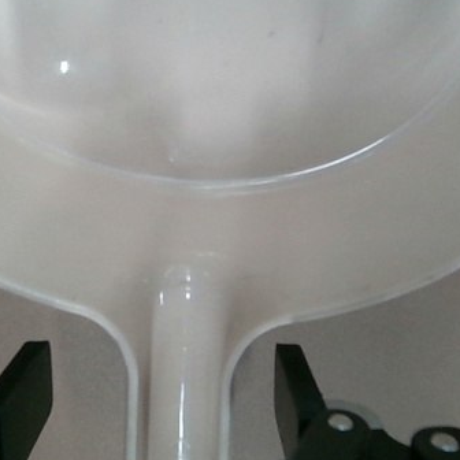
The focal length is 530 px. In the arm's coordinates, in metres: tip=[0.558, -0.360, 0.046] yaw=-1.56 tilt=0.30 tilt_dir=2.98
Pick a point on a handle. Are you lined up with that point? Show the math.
Handle: pixel (184, 426)
Spot straight below the gripper: (161, 385)
Gap right in the image: about 0.009 m
Gap up in the image: about 0.004 m
Image right, in the arm's axes = (cos(yaw), sin(yaw)) = (cos(-1.56), sin(-1.56)) = (0.011, -1.000)
Image up, in the arm's axes = (-sin(yaw), cos(yaw)) = (1.000, 0.011)
Move = gap right * image right + gap up * image up = 0.009 * (0.011, -1.000) + 0.004 * (1.000, 0.011) = (0.004, -0.009) m
New position = tip + move = (0.558, -0.360) + (0.004, -0.009) = (0.562, -0.369) m
Distance to move = sqrt(0.004^2 + (-0.009)^2) = 0.010 m
Lined up (within 0.02 m)? 0.010 < 0.02, so yes
